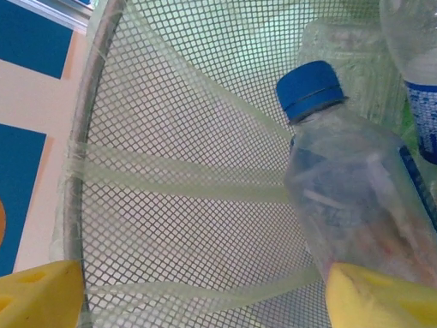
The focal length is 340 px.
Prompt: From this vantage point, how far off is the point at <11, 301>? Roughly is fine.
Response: 7 cm.

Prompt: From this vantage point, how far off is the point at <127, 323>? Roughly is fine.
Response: 15 cm.

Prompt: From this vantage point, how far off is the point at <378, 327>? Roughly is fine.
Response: 7 cm.

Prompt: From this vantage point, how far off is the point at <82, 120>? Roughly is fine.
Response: 16 cm.

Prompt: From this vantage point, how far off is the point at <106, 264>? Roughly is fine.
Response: 16 cm.

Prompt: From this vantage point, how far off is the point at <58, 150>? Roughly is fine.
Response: 64 cm.

